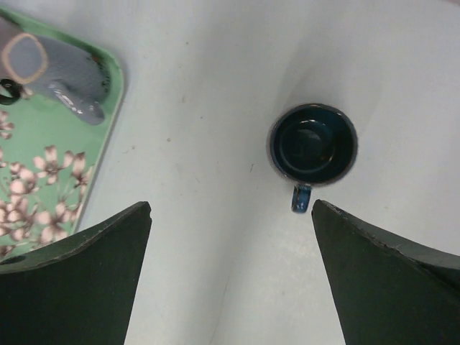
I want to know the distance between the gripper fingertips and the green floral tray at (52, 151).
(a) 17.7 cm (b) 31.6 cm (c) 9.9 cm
(b) 31.6 cm
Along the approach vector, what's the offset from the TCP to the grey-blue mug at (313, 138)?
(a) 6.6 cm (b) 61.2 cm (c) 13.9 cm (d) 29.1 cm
(c) 13.9 cm
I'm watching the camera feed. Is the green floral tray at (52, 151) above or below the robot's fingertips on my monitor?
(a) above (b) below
(a) above
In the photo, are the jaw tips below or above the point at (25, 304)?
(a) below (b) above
(b) above
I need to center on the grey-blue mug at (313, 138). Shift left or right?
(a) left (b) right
(b) right
